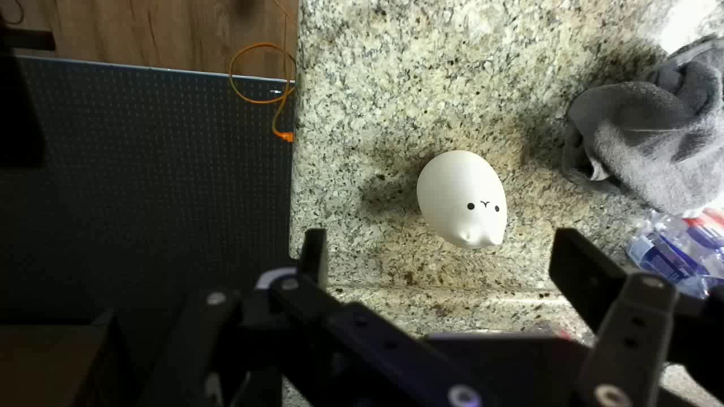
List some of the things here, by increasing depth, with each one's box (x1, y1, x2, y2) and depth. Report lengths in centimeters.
gray towel: [562, 37, 724, 214]; 53.0 cm
white animal figurine: [417, 150, 507, 249]; 53.8 cm
clear plastic bottle: [627, 211, 724, 298]; 66.9 cm
black mat: [0, 58, 292, 343]; 162.1 cm

